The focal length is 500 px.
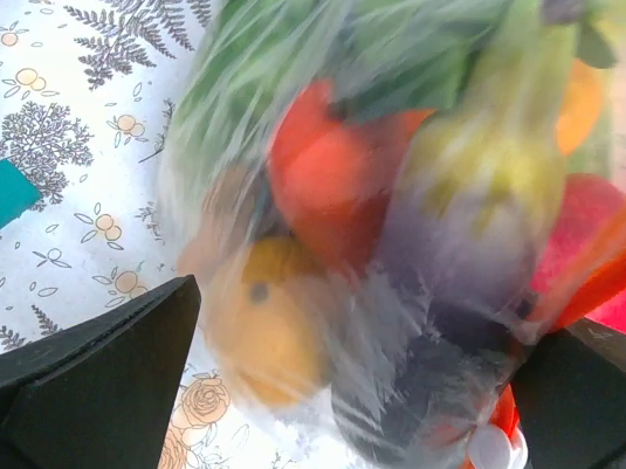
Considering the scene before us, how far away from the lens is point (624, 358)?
3.26 inches

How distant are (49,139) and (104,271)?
83 millimetres

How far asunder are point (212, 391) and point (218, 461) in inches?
1.57

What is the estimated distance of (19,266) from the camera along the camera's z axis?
0.949 feet

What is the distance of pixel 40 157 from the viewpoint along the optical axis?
297 millimetres

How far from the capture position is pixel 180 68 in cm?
31.8

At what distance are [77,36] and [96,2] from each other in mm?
25

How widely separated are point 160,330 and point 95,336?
25mm

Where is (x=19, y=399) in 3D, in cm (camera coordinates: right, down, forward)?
(-4.1, 2.3, 7.4)

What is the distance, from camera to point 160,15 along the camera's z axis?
319 millimetres

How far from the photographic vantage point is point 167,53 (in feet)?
1.041

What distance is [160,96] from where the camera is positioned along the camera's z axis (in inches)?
12.34

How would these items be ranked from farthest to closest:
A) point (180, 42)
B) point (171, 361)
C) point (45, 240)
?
1. point (180, 42)
2. point (45, 240)
3. point (171, 361)

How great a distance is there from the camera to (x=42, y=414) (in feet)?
0.259

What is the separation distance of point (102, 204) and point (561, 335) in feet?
0.876

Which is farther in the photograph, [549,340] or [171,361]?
[171,361]

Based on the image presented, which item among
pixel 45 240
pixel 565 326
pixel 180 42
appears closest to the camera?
pixel 565 326

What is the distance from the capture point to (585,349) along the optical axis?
89 mm

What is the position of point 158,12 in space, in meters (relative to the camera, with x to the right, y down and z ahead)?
(-0.096, -0.139, 0.319)

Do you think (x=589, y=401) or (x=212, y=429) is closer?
(x=589, y=401)

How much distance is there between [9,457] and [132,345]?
3.7cm

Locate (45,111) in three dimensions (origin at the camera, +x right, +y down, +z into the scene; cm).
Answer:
(-15.5, -7.1, 30.1)
